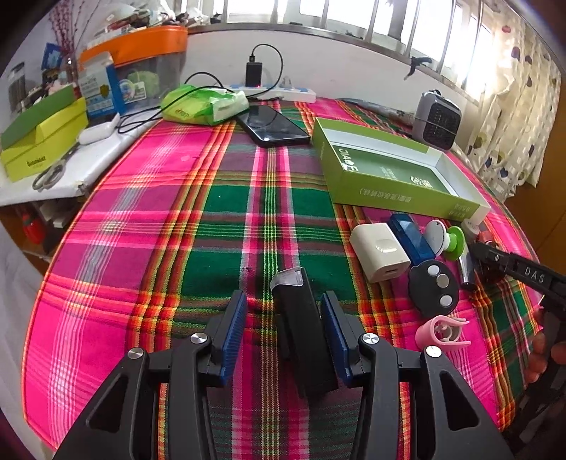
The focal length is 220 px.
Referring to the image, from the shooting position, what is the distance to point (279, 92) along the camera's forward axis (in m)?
0.42

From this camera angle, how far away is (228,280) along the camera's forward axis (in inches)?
5.19

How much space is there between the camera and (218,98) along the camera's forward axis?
0.26 meters

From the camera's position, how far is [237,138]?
0.26 m

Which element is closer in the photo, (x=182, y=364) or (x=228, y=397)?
(x=182, y=364)

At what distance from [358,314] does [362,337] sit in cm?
5.2

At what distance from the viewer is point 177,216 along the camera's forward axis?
161mm

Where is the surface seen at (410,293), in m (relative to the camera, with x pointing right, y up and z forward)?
(0.091, -0.038, 0.133)

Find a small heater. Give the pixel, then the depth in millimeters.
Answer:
[436,120], 316 millimeters

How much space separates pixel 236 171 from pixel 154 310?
152 millimetres

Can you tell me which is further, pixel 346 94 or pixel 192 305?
pixel 346 94

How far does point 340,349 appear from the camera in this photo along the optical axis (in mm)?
77

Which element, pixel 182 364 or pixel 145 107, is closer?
pixel 182 364

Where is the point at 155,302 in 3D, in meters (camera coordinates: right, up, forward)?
(-0.078, -0.038, 0.113)

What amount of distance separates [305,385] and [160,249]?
12.7 centimetres

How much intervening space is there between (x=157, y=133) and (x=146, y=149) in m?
0.05

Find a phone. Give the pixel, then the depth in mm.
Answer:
[272, 126], 278 mm

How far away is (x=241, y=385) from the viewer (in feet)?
0.30

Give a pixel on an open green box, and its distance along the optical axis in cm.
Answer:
(396,184), 17.0 cm

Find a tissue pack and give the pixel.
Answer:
(204,105)

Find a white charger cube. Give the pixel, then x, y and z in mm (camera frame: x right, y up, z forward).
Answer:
[377,251], at (63, -7, 134)

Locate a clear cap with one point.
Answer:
(289, 277)

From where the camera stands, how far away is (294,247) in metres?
0.15
